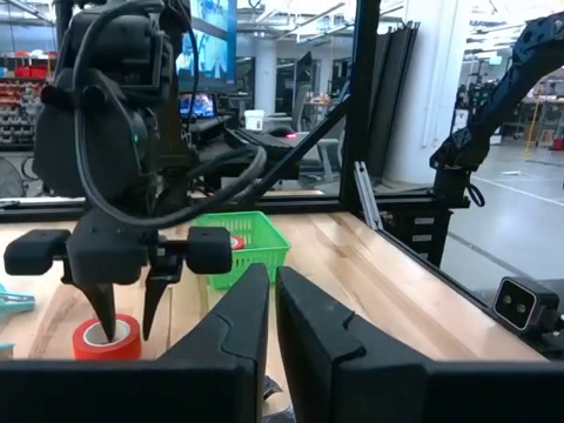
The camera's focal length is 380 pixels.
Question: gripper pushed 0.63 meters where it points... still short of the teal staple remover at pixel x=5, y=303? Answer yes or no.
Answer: no

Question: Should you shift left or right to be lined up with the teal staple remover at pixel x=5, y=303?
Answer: left

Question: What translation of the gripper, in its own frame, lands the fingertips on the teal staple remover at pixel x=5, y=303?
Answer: left by 0.276 meters; down by 0.187 meters; forward by 0.274 meters

